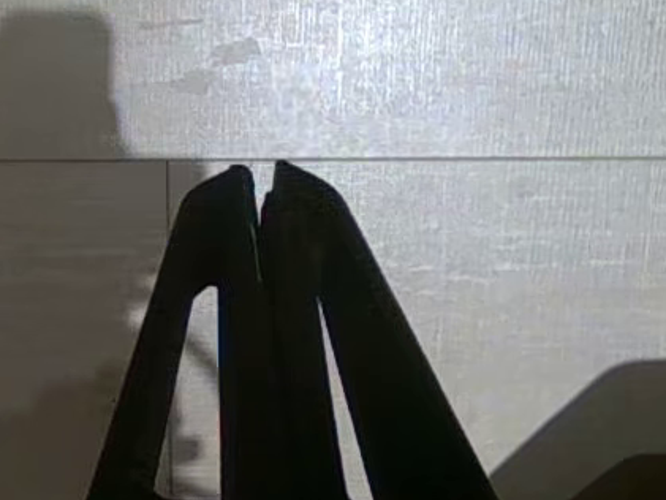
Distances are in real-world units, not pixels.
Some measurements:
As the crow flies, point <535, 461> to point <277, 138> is 0.216 m.
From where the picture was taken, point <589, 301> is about 0.546 m away.
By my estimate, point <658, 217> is 0.542 m from the camera.
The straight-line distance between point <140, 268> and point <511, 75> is 0.205 m.
